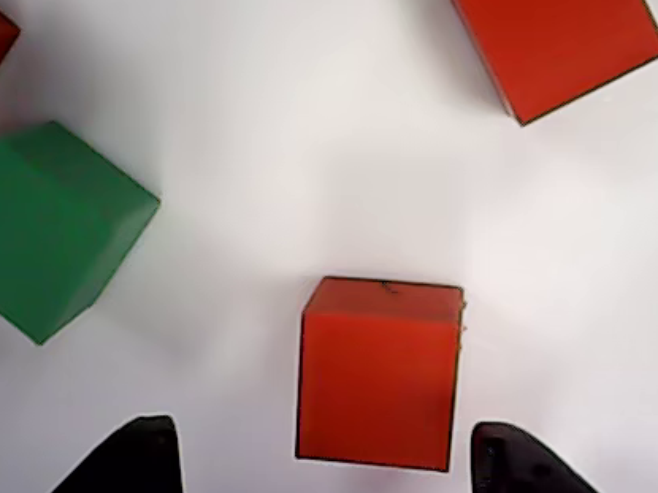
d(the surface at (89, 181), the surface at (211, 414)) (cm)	4.2
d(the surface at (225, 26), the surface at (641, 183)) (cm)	6.7
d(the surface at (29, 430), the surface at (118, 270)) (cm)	3.3
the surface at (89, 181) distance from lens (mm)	119
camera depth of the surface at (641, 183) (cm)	12.4
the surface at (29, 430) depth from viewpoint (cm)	13.7
